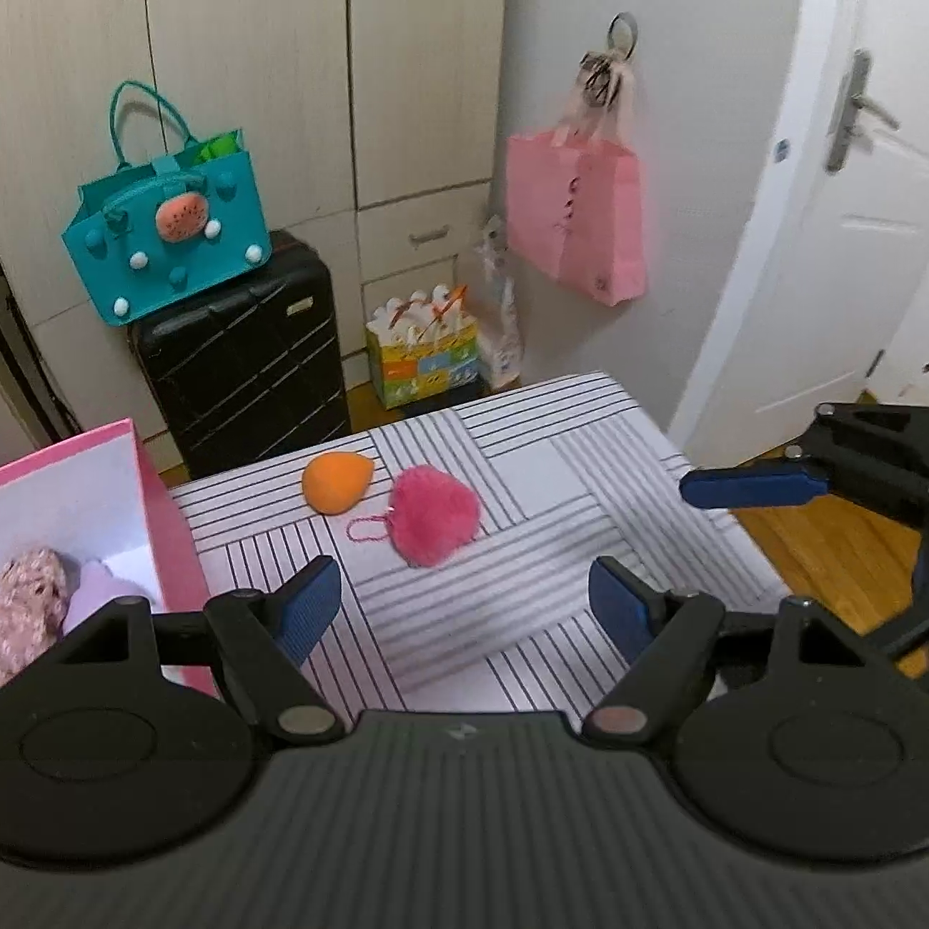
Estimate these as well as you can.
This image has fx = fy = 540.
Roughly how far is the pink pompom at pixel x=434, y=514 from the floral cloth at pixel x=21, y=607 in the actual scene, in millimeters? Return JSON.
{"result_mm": 261}
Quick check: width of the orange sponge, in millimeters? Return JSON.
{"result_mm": 46}
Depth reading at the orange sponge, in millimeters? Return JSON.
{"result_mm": 336}
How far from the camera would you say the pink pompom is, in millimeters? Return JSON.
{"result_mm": 321}
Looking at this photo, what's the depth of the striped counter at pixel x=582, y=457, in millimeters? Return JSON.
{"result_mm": 402}
